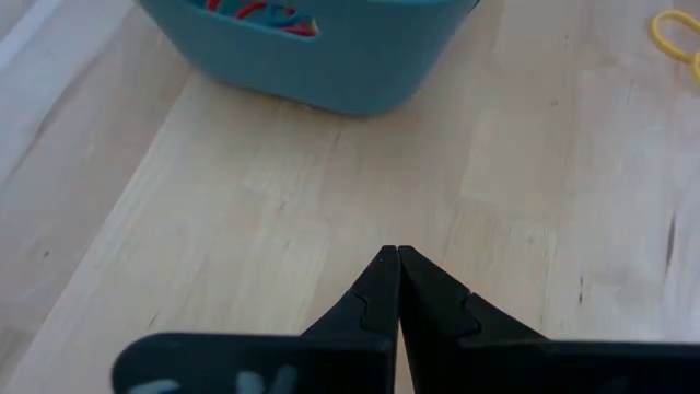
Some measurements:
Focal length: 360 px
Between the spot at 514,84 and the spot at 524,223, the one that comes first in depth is the spot at 524,223.
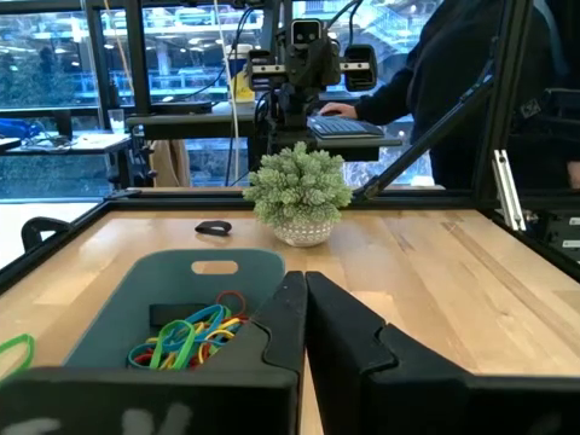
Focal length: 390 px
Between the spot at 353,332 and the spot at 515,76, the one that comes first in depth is the spot at 353,332.
